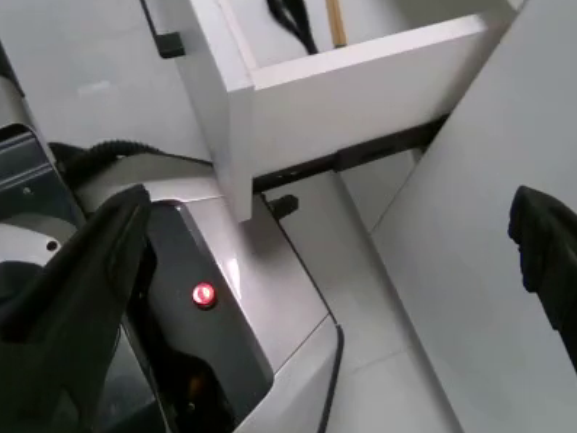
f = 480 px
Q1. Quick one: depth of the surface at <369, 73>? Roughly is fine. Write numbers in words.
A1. thirty-three centimetres

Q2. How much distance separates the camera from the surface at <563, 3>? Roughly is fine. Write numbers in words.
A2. twenty-eight centimetres

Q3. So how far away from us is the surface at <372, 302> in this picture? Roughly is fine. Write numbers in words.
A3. sixty-eight centimetres

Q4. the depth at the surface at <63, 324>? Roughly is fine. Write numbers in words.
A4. eight centimetres

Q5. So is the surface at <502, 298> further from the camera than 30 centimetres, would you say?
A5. yep

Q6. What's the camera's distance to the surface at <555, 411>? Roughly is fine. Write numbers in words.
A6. forty-one centimetres

